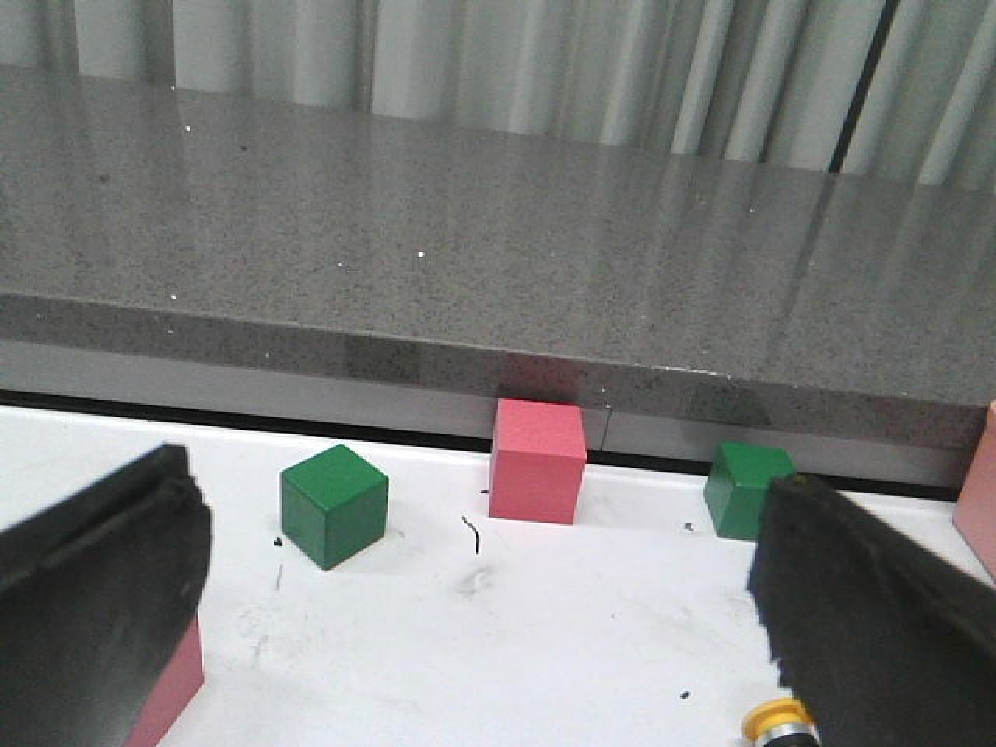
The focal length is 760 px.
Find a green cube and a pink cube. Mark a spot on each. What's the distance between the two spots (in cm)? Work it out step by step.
Green cube: at (333, 494), depth ≈ 45.7 cm
Pink cube: at (537, 452), depth ≈ 49.7 cm
Difference in the image plane ≈ 12.5 cm
Depth difference = 49.7 − 45.7 = 4.0 cm
Straight-line distance = √(difference in the image plane² + depth difference²) = √(12.5² + 4.0²) = 13.1 cm
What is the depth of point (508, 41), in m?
1.062
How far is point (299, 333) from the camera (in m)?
0.539
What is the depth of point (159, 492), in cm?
8.5
